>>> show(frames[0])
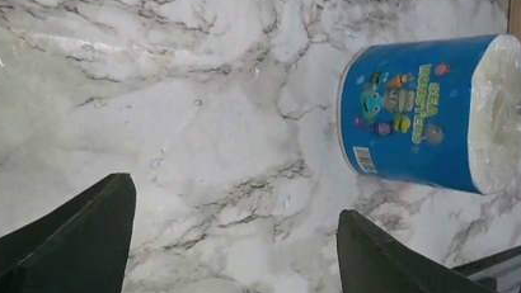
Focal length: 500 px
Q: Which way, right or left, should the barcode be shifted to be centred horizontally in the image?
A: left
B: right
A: A: left
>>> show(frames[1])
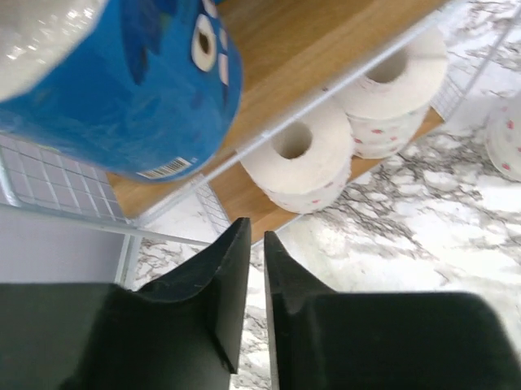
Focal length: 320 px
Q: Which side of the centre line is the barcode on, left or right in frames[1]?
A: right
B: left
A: B: left
